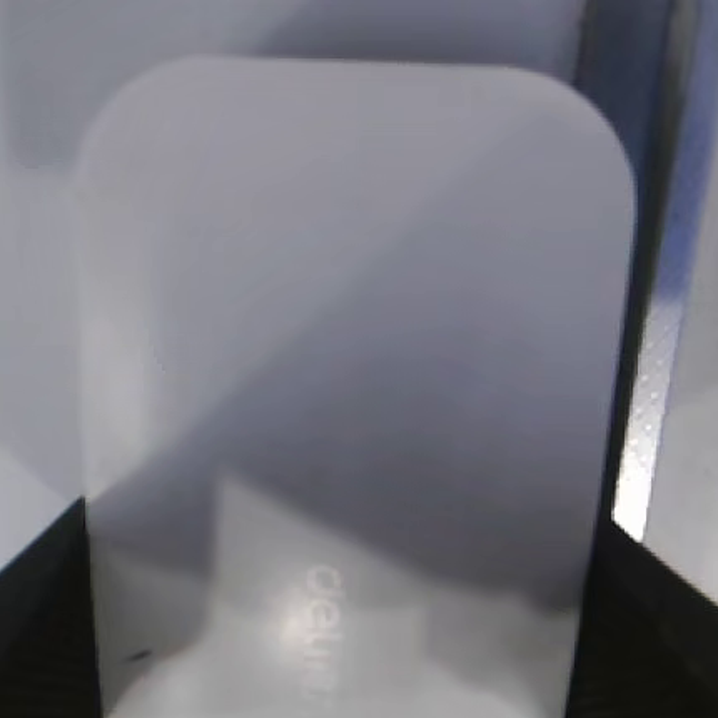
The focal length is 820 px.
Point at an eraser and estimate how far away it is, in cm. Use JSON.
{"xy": [348, 334], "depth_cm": 8.8}
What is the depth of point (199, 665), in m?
0.099
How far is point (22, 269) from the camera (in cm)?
13.8
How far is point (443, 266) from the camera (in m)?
0.086
